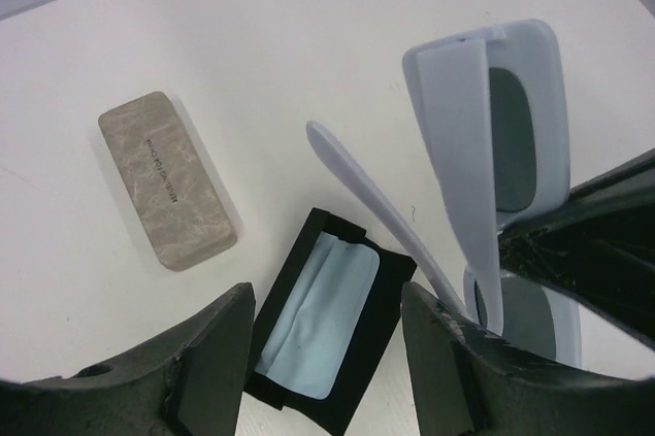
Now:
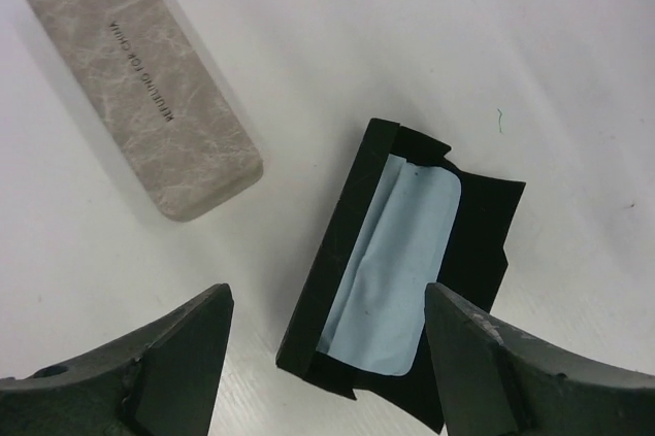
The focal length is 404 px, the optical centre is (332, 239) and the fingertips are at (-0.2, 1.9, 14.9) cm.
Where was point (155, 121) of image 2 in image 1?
[165, 201]
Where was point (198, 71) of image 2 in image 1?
[198, 171]
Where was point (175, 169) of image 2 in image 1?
[173, 233]
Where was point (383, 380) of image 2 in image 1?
[307, 401]
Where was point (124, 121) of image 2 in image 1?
[145, 200]
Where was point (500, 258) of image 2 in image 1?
[398, 313]
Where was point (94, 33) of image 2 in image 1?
[136, 145]
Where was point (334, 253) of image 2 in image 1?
[276, 300]
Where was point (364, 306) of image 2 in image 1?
[298, 343]
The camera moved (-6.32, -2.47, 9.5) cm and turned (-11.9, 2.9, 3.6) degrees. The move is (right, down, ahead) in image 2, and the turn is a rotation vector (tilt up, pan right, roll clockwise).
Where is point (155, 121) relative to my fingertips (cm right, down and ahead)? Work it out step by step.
In image 1: (165, 201)
Lens distortion: small
Corrected for the turn = (165, 201) rotated by (11.9, -2.9, -3.6) degrees = (128, 124)
Disparity in x = 128 − 155 = -27 px
Pixels from centre = 128 − 332 = -204 px
Depth = (focal length × move right − pixels from centre × move ahead) / disparity = (404 × (-6.32) − (-204) × 9.5) / (-27) = (-2553.28 − (-1938)) / (-27) = -615.28 / (-27) = 22.8 cm
Right of the camera = (x − centre x) × depth / focal length = (155 − 332) × 22.8 / 404 = -10.0 cm
Down from the camera = (y − centre y) × depth / focal length = (121 − 239) × 22.8 / 404 = -6.7 cm
Offset = (right, down, depth) − fingertips = (-10.0, -6.7, 22.8) − (-0.2, 1.9, 14.9) = (-9.8, -8.6, 7.9) cm
Is that point where the fingertips would close? no
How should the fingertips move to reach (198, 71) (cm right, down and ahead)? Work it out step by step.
In image 1: (198, 171)
Lens distortion: small
Corrected for the turn = (198, 171) rotated by (11.9, -2.9, -3.6) degrees = (159, 88)
Disparity in x = 159 − 198 = -39 px
Pixels from centre = 159 − 332 = -173 px
Depth = (focal length × move right − pixels from centre × move ahead) / disparity = (404 × (-6.32) − (-173) × 9.5) / (-39) = (-2553.28 − (-1643.5)) / (-39) = -909.78 / (-39) = 23.3 cm
Right of the camera = (x − centre x) × depth / focal length = (198 − 332) × 23.3 / 404 = -7.7 cm
Down from the camera = (y − centre y) × depth / focal length = (71 − 239) × 23.3 / 404 = -9.7 cm
Offset = (right, down, depth) − fingertips = (-7.7, -9.7, 23.3) − (-0.2, 1.9, 14.9) = (-7.5, -11.6, 8.4) cm
Is that point where the fingertips would close? no
